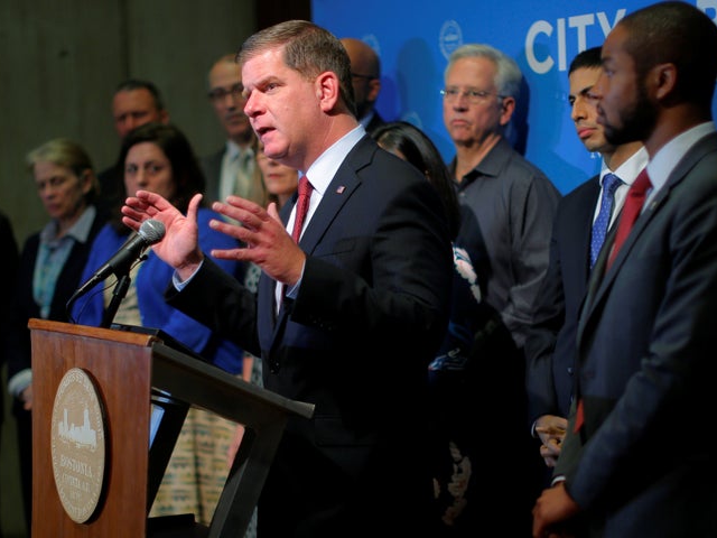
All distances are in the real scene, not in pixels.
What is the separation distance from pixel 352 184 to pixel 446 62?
5.92ft

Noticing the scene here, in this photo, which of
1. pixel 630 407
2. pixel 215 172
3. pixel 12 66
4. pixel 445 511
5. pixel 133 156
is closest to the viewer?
pixel 630 407

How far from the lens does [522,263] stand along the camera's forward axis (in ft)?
12.1

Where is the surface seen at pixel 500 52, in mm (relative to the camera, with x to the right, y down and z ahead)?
(504, -771, 3900)

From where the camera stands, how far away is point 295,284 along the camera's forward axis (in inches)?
88.3

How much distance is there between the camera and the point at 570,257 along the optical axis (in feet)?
9.83

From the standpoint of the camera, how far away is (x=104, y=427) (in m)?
2.14

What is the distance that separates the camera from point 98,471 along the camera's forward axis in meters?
2.15

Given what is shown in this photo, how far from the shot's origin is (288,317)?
2.51 meters

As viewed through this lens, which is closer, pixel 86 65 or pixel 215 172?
pixel 215 172

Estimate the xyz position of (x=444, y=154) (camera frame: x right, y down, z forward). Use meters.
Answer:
(0.33, -0.45, 4.26)

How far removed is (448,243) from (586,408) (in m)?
0.62

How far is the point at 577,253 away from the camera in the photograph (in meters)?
2.98

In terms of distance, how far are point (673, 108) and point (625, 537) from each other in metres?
0.80

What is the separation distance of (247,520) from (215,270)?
72 centimetres

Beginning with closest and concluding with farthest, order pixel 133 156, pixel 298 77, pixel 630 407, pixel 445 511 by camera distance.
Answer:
1. pixel 630 407
2. pixel 298 77
3. pixel 445 511
4. pixel 133 156

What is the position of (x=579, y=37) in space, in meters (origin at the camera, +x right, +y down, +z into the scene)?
(0.73, -0.76, 3.61)

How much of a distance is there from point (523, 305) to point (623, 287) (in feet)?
5.15

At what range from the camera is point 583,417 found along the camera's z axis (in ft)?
6.92

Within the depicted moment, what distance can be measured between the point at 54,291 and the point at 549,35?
7.82ft

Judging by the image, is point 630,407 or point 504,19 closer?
point 630,407

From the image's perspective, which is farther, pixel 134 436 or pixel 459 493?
pixel 459 493

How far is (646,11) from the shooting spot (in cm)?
209
